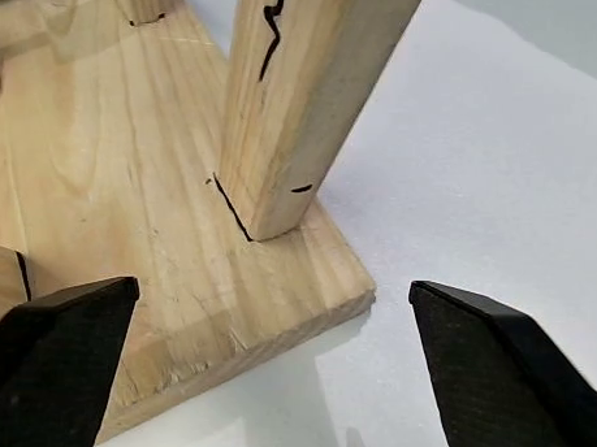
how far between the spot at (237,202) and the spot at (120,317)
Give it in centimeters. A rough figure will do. 7
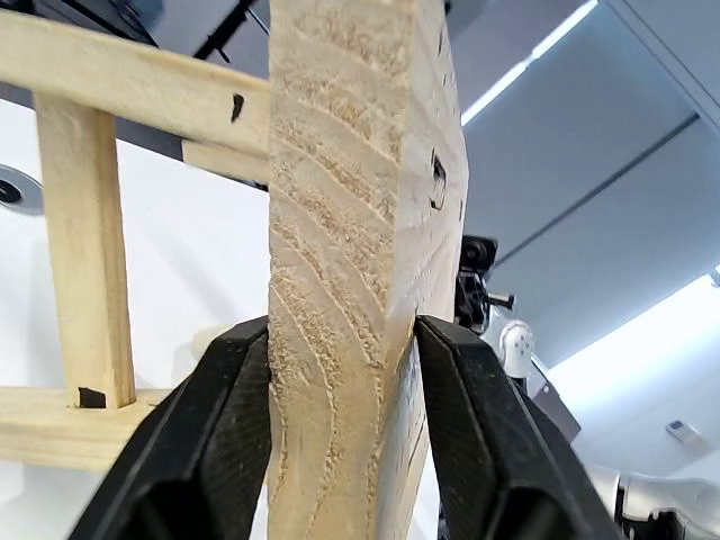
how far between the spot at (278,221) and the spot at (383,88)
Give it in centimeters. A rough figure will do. 3
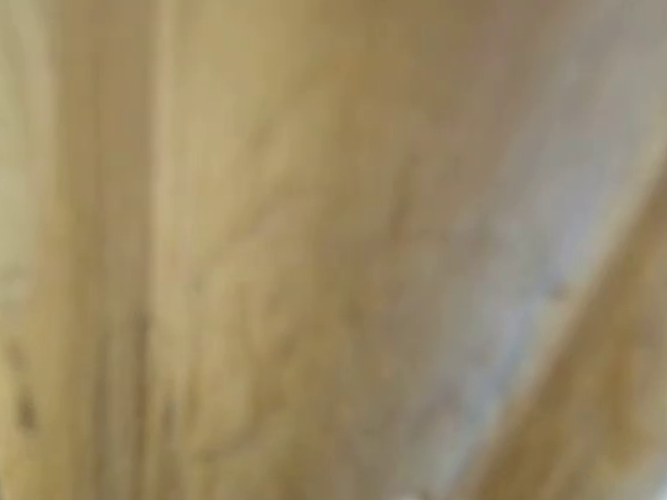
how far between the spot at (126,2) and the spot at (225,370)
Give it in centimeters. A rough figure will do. 4
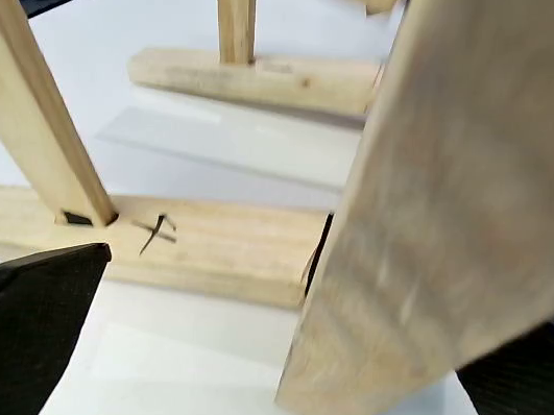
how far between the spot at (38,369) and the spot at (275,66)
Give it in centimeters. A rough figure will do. 24
